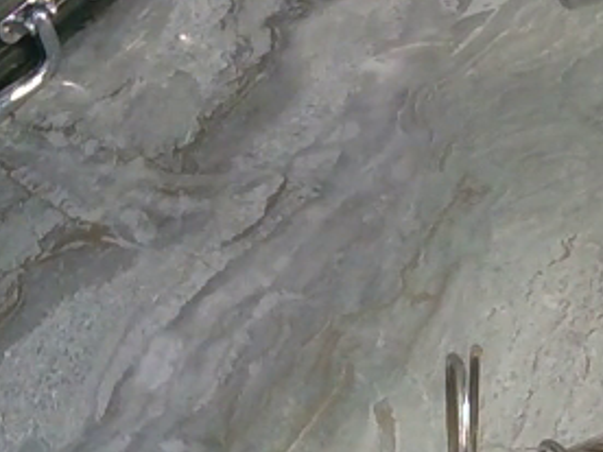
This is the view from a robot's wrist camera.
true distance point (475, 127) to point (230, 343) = 13.3 cm
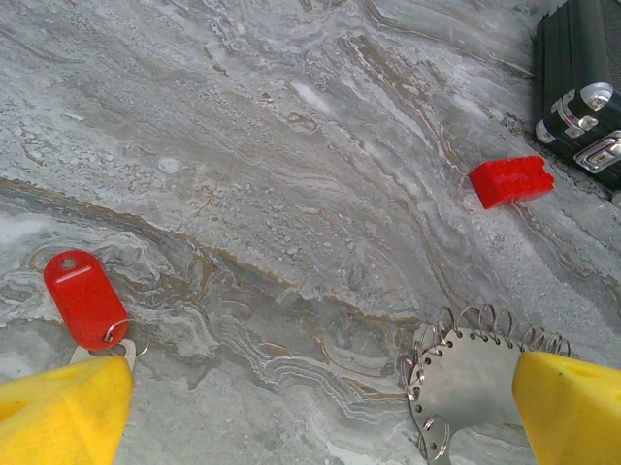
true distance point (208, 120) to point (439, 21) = 27.6 cm
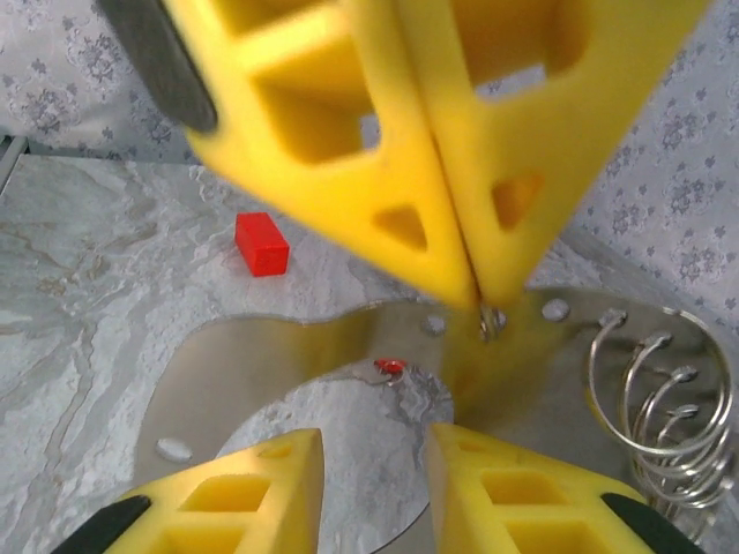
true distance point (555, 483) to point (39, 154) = 63.5 cm
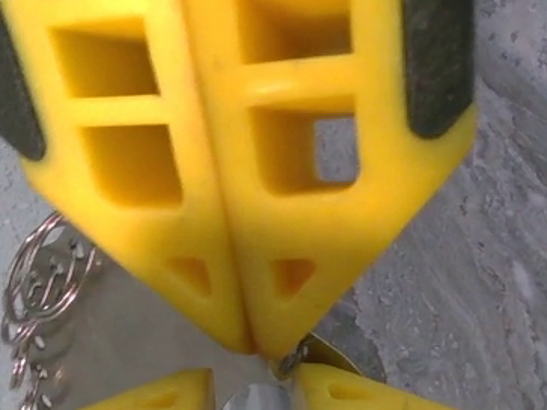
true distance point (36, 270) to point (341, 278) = 23.4 cm
